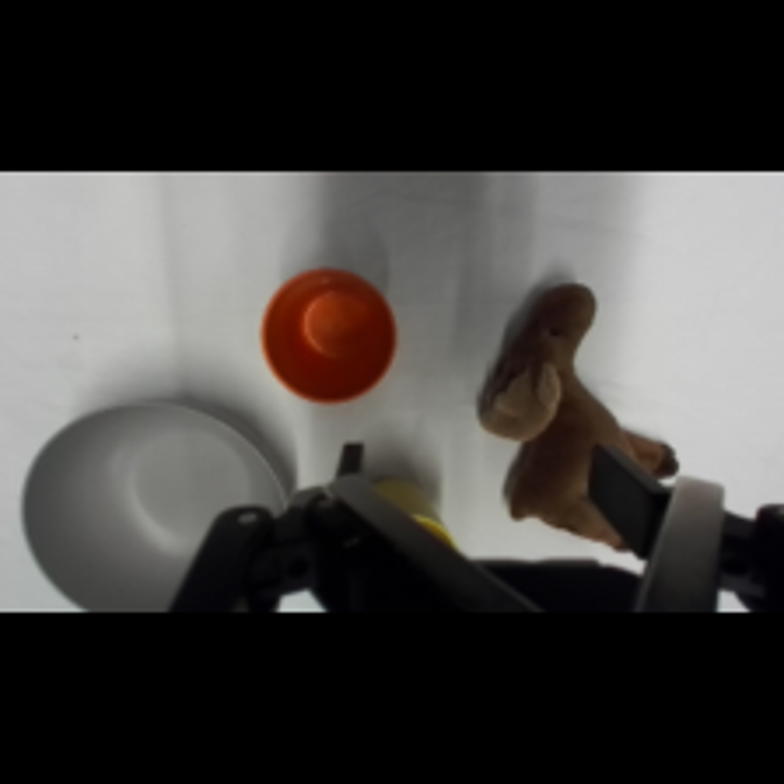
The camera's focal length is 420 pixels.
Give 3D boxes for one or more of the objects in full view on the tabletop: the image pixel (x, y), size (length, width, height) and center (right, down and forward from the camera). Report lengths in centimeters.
1. brown plush toy: [533, 397], [18.9, 13.1, 5.9], [13.2, 3.1, 32.9] cm
2. orange cup: [327, 337], [8.2, 8.1, 6.5], [-4.1, -4.1, 29.7] cm

